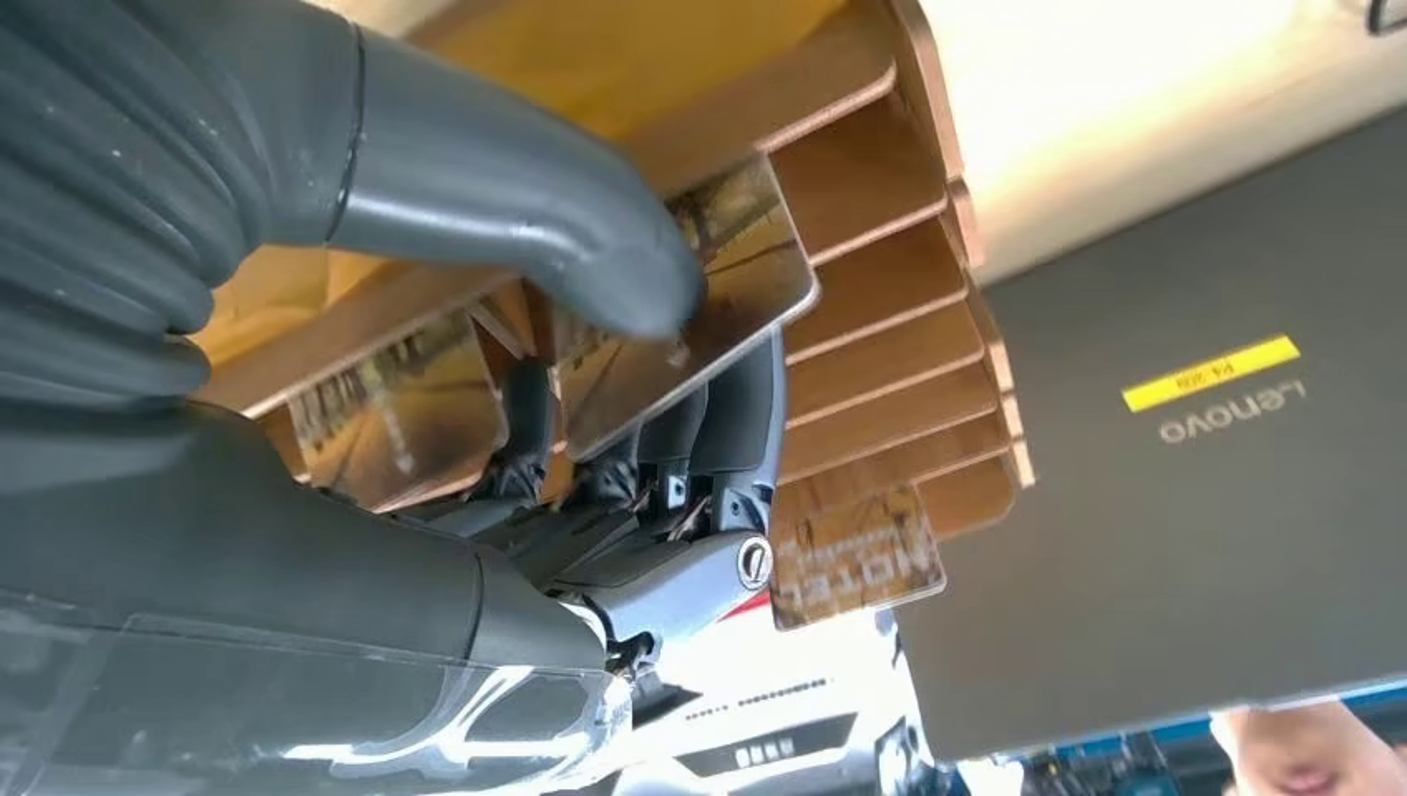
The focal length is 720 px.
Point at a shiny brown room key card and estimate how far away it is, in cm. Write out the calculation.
Location: (856, 554)
Endpoints: (837, 507), (862, 607)
Size in pixels = √((862 − 837)² + (607 − 507)²) = 103 px
Real size ≈ 3.3 cm
Distance = focal length × real size / size in pixels = 720 × 3.3 / 103 = 23.1 cm
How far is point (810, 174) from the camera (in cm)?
16.5
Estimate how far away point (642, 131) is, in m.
0.15
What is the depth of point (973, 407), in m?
0.21
